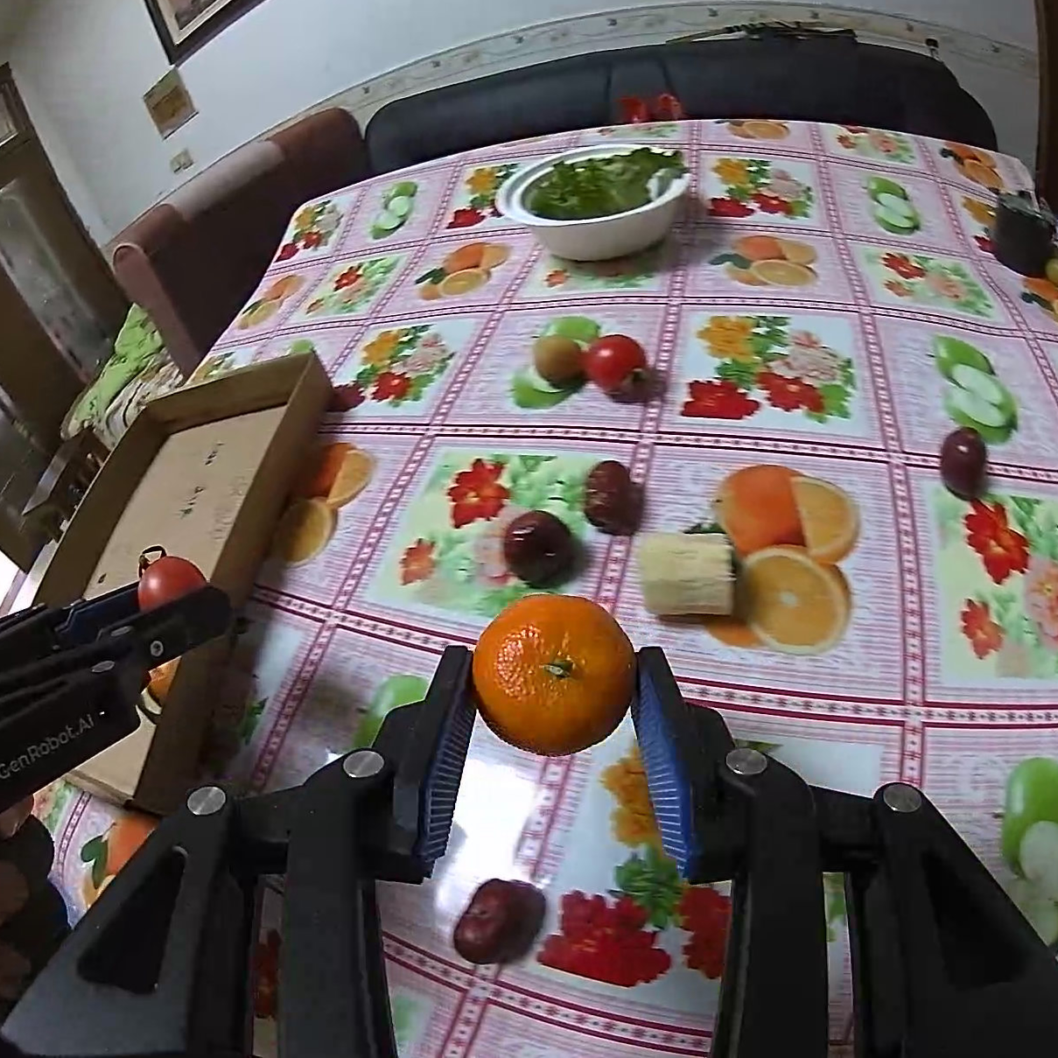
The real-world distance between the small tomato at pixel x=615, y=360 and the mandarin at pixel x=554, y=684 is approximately 19.6 cm.
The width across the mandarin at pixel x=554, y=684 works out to 3.4 cm.
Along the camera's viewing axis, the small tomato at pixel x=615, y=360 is 26.0 cm out.
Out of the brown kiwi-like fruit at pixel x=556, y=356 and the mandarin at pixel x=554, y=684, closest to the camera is the mandarin.
